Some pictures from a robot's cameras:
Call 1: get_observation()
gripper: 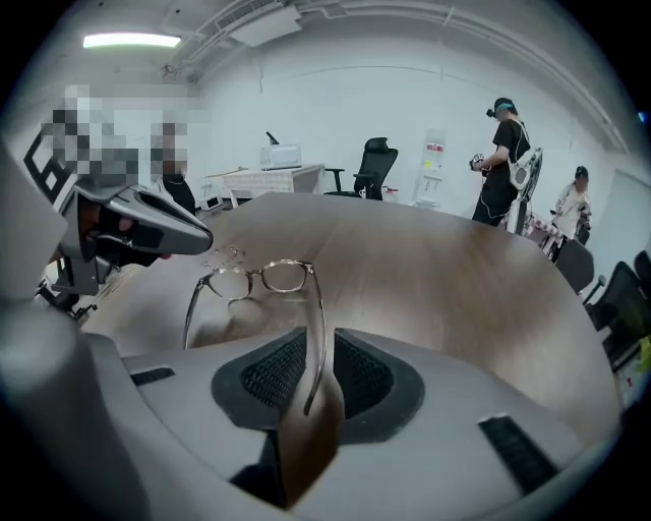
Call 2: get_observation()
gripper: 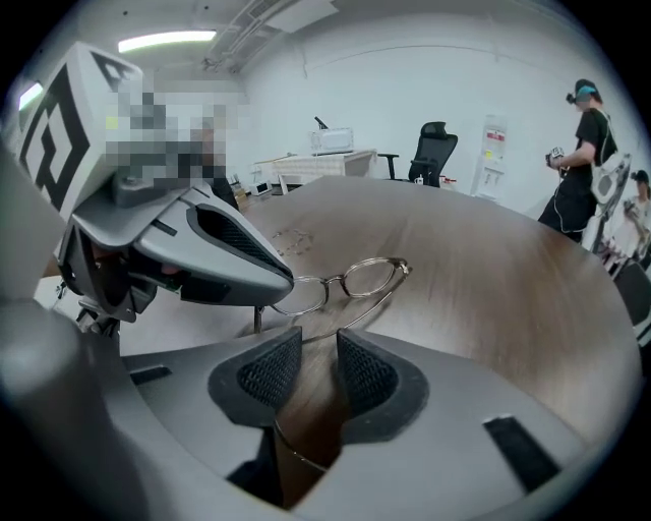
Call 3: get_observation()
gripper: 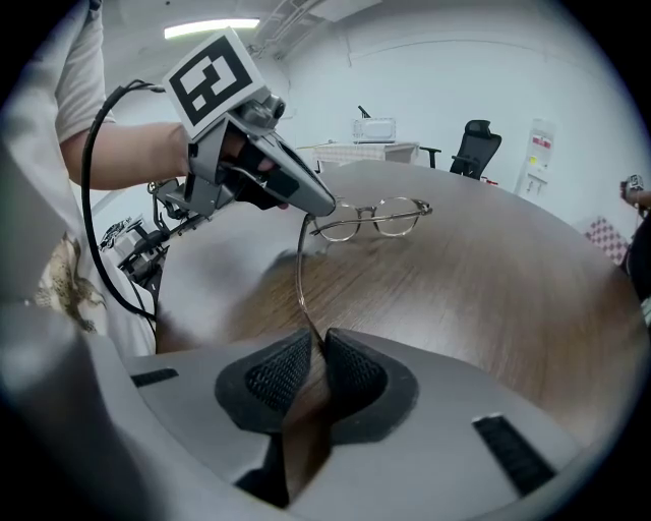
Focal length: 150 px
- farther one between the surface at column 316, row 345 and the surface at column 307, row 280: the surface at column 307, row 280
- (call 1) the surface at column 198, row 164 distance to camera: 2.53 metres
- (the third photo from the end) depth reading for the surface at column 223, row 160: 2.54 metres
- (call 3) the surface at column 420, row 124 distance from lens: 1.42 metres
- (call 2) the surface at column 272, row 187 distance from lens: 3.39 metres
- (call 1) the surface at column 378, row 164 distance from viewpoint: 1.46 metres
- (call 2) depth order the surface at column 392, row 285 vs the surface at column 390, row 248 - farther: the surface at column 390, row 248
